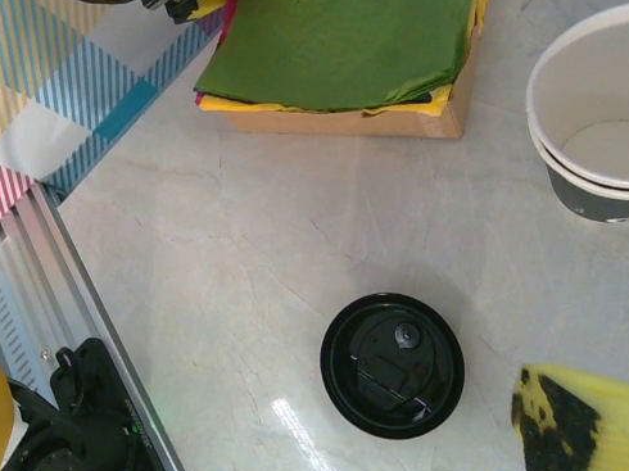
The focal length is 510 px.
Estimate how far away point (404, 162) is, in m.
0.390
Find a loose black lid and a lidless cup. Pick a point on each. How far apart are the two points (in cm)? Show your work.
Loose black lid: at (393, 366), depth ≈ 33.6 cm
Lidless cup: at (606, 203), depth ≈ 25.0 cm
Gap across the image ≈ 13.7 cm
Depth gap = 33.6 - 25.0 = 8.6 cm
Straight-line distance = √(gap across the image² + depth gap²) = √(13.7² + 8.6²) = 16.2 cm
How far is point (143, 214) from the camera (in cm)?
50.4
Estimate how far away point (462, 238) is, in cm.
35.5
